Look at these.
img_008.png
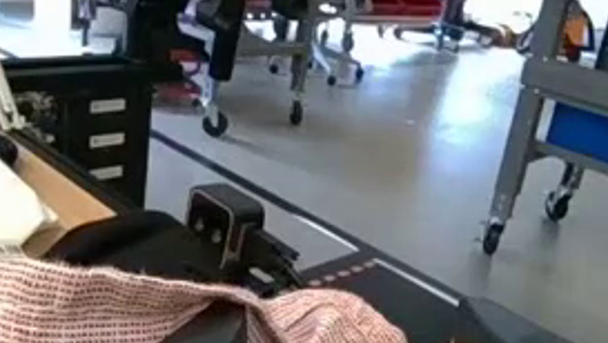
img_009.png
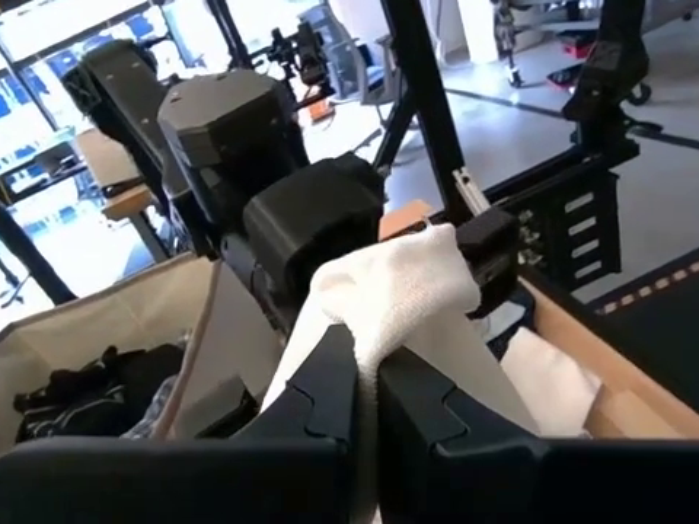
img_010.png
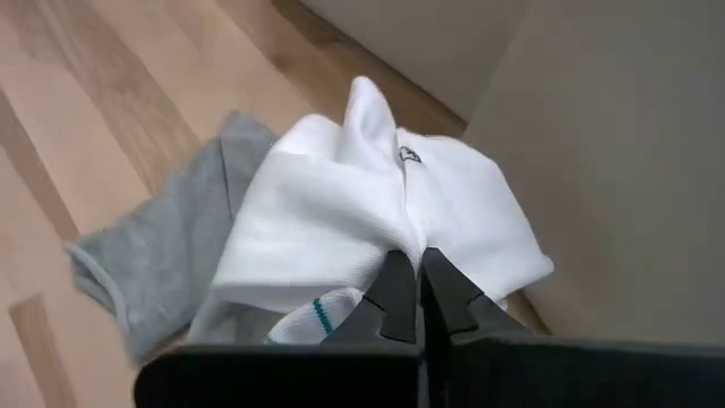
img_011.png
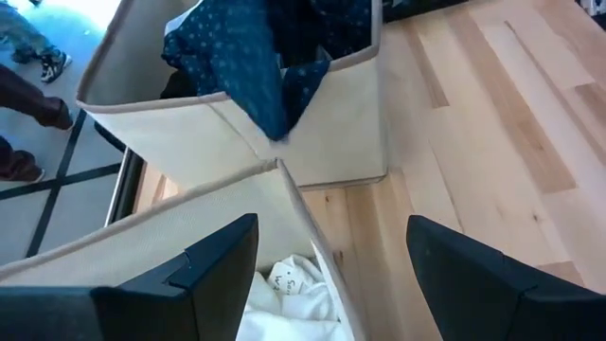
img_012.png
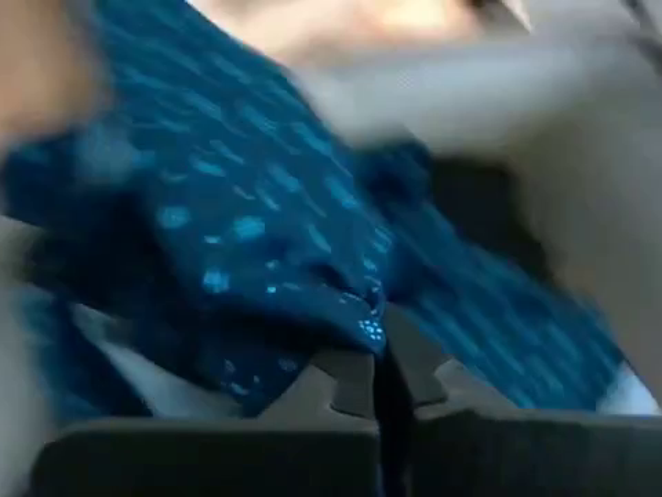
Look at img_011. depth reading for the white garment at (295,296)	0.31 m
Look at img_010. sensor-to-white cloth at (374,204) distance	0.11 m
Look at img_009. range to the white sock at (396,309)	0.09 m
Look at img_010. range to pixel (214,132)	0.27 m
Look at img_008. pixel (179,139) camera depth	2.63 m
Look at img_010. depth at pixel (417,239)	0.11 m
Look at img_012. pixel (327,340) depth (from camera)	0.08 m
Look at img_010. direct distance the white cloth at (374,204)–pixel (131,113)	0.24 m
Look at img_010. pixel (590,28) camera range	0.14 m
